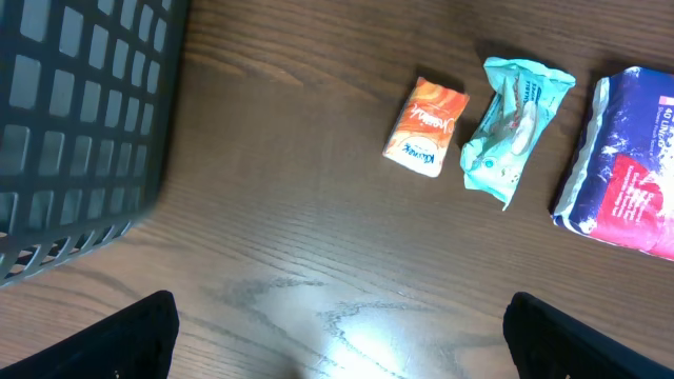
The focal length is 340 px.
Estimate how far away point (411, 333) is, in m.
0.323
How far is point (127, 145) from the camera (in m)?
0.267
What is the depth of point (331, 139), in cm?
32.7
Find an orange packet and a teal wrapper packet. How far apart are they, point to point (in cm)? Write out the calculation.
Orange packet: at (417, 145), depth: about 28.6 cm
Teal wrapper packet: at (532, 85), depth: about 27.1 cm
Difference in the image plane: about 10.0 cm
Depth difference = 28.6 - 27.1 = 1.5 cm
Straight-line distance = sqrt(difference in the image plane^2 + depth difference^2) = sqrt(10.0^2 + 1.5^2) = 10.1 cm
